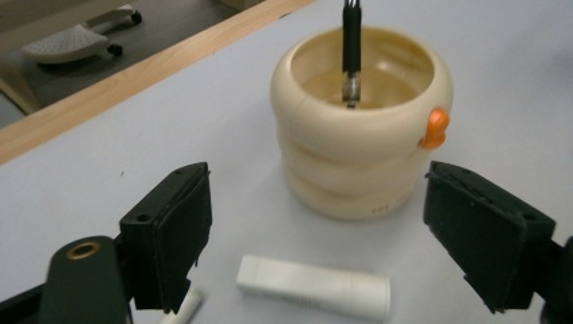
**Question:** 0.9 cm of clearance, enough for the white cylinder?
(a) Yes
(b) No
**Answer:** b

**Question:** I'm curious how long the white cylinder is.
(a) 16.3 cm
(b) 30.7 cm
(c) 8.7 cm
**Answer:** c

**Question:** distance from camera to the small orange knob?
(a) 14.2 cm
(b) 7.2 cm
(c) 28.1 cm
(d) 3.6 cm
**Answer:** a

